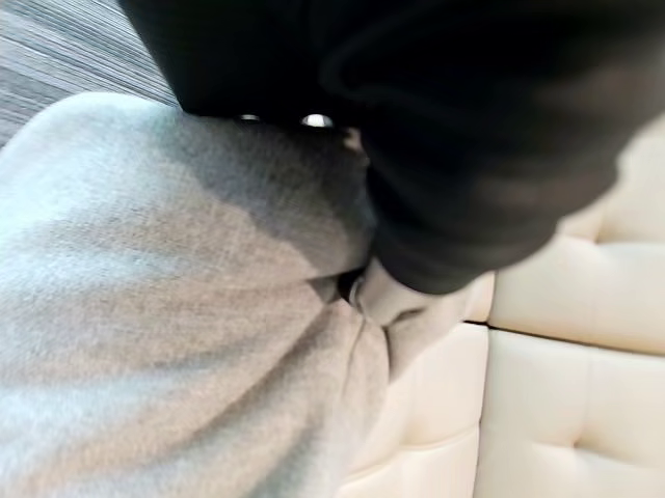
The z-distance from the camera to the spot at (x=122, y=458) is 2.8 inches.
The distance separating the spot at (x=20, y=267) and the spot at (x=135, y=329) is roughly 1.0 inches.
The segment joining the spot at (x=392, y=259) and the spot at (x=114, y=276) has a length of 2.4 inches.
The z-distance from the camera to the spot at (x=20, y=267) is 2.5 inches.
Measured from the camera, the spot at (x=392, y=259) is 3.2 inches away.
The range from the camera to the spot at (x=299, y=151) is 3.1 inches.
